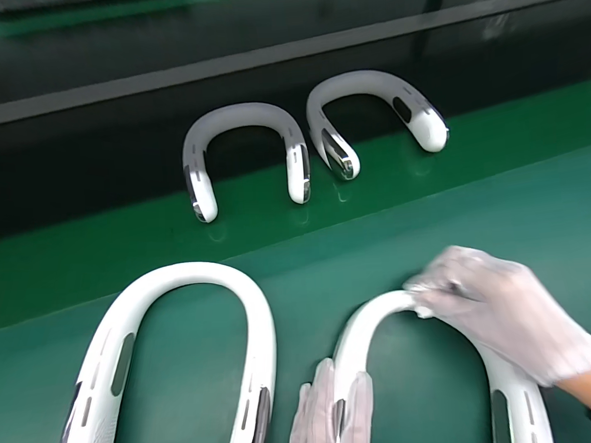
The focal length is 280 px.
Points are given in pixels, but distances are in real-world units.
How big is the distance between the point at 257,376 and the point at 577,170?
67.5cm

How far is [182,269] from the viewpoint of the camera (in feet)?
1.079

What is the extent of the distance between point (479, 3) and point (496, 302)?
1.956 m

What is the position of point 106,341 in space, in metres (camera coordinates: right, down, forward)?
(-0.195, 0.122, 0.283)

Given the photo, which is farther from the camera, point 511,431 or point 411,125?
point 411,125

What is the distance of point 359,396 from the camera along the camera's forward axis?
250mm

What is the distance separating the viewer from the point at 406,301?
1.012 feet

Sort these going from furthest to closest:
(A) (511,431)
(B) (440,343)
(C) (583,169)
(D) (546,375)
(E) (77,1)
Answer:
(E) (77,1) > (C) (583,169) > (B) (440,343) > (A) (511,431) > (D) (546,375)

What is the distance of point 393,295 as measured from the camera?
1.018 ft

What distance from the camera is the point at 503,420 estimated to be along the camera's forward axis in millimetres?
270

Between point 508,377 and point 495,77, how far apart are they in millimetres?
2491

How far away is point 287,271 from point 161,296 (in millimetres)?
162

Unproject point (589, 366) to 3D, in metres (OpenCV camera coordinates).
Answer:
(0.222, 0.110, 0.219)

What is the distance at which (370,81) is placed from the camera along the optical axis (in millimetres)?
503

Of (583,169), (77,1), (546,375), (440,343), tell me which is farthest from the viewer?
(77,1)

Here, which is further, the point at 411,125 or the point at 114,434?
the point at 411,125

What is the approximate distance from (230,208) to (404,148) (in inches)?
13.14

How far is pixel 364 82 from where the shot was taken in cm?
50.3

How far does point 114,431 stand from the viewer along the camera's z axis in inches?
10.81

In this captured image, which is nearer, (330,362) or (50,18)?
(330,362)

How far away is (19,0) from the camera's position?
69.1cm

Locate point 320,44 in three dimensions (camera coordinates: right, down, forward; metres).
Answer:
(0.103, -0.770, 1.219)

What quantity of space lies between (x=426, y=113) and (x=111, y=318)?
1.669 ft
